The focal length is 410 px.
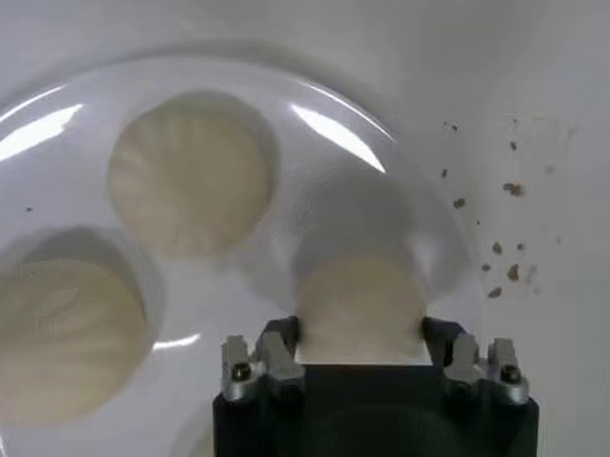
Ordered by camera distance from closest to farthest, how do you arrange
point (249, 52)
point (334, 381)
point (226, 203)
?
point (334, 381), point (226, 203), point (249, 52)

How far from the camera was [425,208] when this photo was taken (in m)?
0.23

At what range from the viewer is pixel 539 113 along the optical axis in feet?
0.87

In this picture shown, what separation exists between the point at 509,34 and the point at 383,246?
0.567 feet

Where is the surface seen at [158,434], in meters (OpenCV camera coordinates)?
(-0.081, 0.114, 0.233)

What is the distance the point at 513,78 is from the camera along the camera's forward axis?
26.4cm

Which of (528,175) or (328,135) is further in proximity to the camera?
(528,175)

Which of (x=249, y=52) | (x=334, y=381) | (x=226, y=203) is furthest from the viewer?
(x=249, y=52)

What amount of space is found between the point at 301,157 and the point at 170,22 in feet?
0.36

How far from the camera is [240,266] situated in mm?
239

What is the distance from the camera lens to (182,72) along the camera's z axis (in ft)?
0.72

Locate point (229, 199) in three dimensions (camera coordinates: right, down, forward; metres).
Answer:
(-0.040, -0.016, 0.225)

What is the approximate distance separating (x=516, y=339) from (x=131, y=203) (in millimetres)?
250

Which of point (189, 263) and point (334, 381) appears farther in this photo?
point (189, 263)

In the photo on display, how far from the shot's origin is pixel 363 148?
0.752 ft

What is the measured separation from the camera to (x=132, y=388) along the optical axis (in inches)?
9.14

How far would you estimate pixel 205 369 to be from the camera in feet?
0.78

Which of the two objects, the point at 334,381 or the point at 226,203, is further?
the point at 226,203

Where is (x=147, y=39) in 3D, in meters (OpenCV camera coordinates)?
(-0.090, -0.109, 0.243)

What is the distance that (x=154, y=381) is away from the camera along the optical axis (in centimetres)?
23.3

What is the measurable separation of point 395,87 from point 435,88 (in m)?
0.03

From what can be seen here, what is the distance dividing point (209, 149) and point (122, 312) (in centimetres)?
9.5
